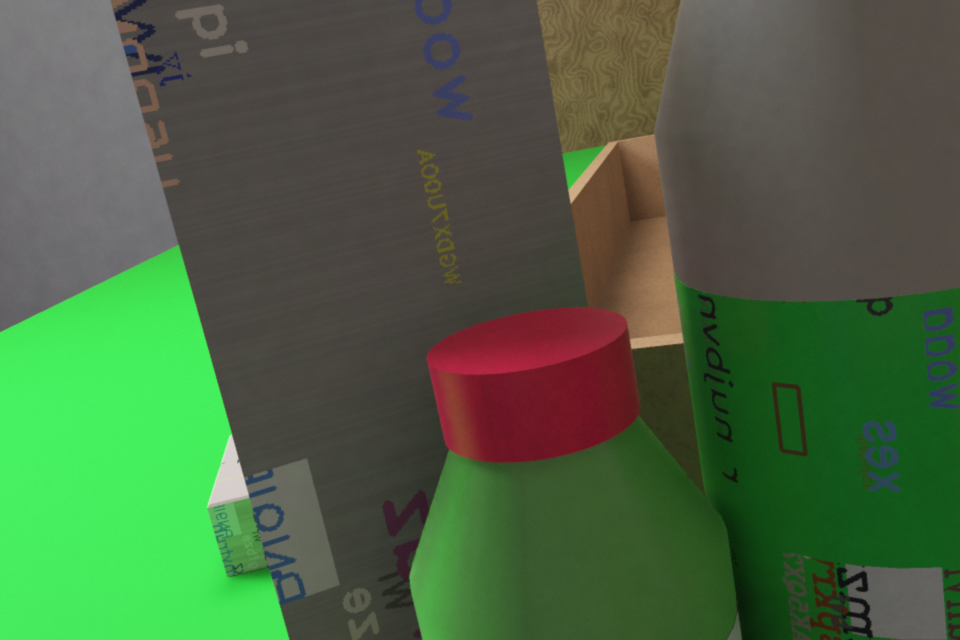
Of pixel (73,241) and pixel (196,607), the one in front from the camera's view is pixel (196,607).
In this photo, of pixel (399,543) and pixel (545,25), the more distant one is pixel (545,25).
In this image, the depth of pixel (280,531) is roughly 0.159 m.
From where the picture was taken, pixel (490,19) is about 0.155 m away.
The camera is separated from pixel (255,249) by 0.149 m.
